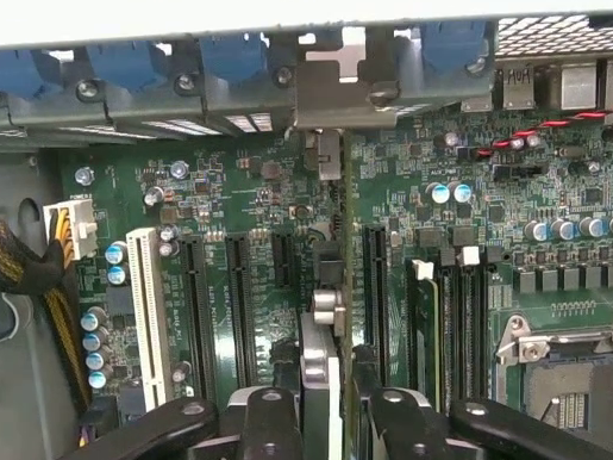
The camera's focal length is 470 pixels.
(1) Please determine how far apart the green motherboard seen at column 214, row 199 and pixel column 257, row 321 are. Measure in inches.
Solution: 2.3 inches
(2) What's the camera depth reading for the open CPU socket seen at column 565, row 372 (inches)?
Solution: 9.0 inches
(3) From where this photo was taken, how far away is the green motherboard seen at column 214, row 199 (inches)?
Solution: 8.2 inches
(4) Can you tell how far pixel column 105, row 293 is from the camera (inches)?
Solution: 8.3 inches
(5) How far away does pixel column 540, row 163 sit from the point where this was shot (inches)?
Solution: 8.4 inches
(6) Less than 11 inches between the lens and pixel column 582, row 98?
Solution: Yes
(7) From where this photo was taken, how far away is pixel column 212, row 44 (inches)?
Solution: 3.2 inches
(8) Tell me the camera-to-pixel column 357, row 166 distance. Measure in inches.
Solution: 8.3 inches
